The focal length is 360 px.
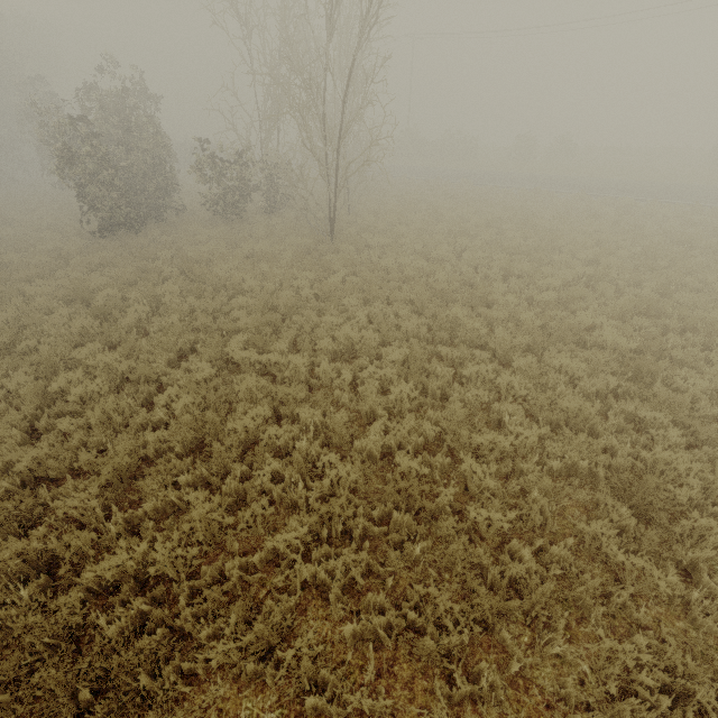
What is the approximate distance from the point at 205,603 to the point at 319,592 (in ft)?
4.39

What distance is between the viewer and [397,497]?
16.3ft

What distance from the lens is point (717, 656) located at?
11.5 ft

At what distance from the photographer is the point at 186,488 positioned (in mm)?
5070

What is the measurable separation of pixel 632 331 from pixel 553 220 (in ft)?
35.7

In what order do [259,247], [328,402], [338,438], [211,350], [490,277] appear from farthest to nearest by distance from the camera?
1. [259,247]
2. [490,277]
3. [211,350]
4. [328,402]
5. [338,438]

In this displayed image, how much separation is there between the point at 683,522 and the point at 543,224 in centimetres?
1492

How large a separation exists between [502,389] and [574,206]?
58.7 feet

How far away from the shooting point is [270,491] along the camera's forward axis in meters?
5.41

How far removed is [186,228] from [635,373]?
18923mm

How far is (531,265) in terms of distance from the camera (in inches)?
491

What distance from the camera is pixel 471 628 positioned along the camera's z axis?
3951mm

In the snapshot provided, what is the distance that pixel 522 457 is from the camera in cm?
590

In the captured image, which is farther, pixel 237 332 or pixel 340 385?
pixel 237 332

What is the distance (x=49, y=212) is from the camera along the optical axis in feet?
73.2

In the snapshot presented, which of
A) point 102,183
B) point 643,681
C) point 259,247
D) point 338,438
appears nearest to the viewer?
point 643,681

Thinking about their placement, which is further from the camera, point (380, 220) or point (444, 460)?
point (380, 220)

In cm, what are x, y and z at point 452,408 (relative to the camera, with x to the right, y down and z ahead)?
(172, 92, 660)

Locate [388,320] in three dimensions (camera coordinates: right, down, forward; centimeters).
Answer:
(78, -102, 946)

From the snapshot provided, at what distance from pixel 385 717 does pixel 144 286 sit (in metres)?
12.5

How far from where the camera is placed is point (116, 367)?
8070mm

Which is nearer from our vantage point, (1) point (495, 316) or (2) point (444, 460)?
(2) point (444, 460)
